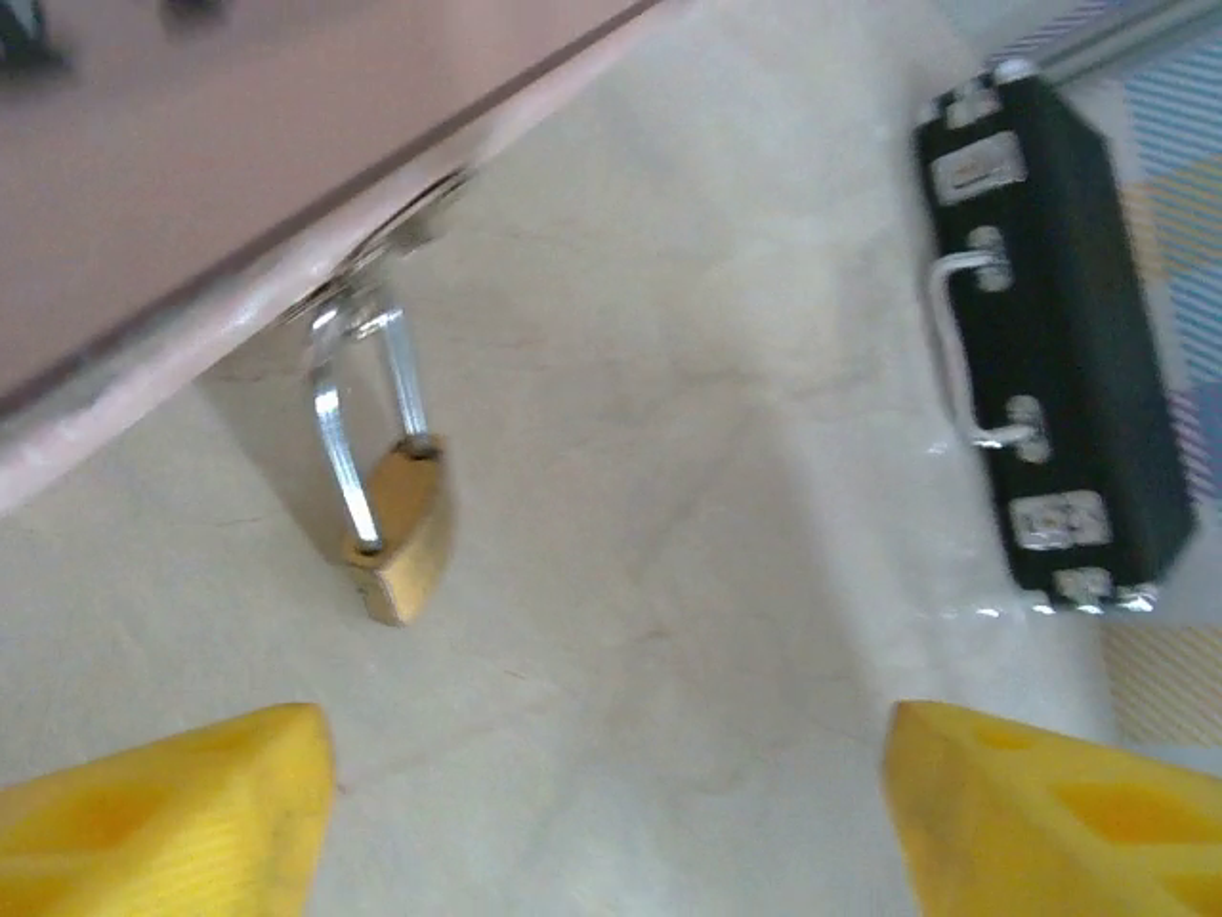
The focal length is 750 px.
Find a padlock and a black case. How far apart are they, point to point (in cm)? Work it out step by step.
Padlock: at (396, 543), depth ~ 13.6 cm
Black case: at (1062, 339), depth ~ 38.6 cm
Difference across the image ~ 28.8 cm
Depth difference = 38.6 - 13.6 = 25.0 cm
Distance = sqrt(difference across the image**2 + depth difference**2) = sqrt(28.8**2 + 25.0**2) = 38.1 cm
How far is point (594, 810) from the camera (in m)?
0.182
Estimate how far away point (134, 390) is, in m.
0.054
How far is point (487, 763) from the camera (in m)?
0.164
